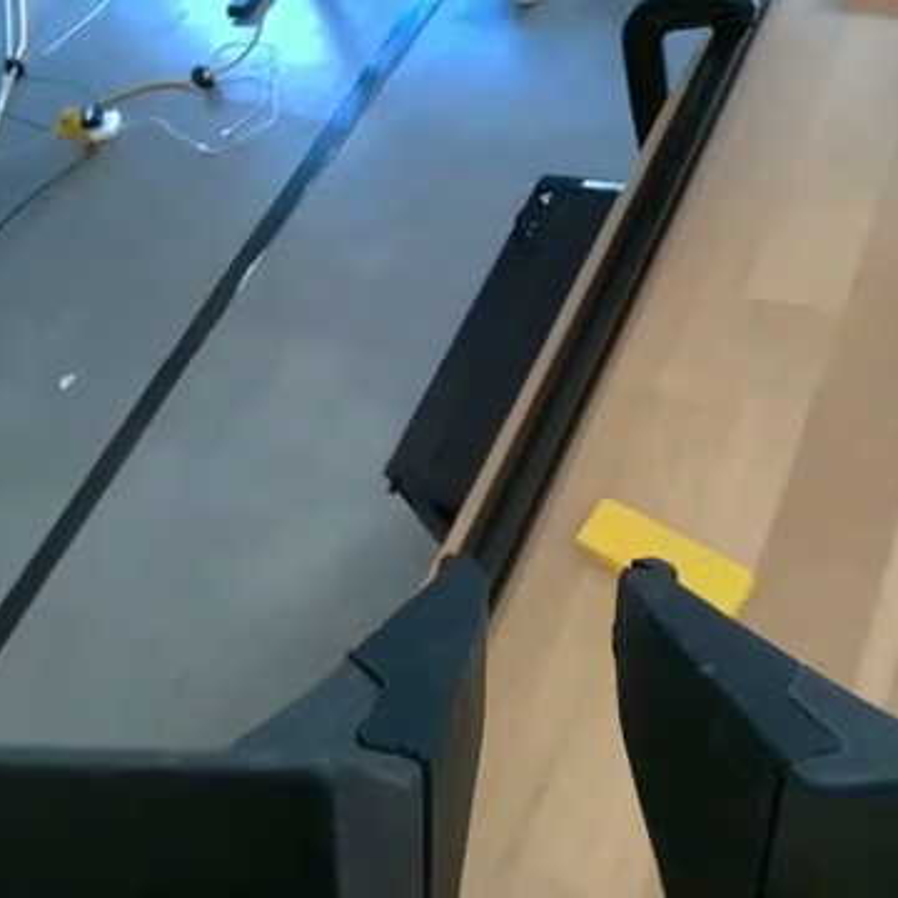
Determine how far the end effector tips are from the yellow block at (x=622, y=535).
9.7 in.

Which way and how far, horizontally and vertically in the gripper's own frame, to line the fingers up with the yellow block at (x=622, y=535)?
2.0 in right, 3.7 in down.

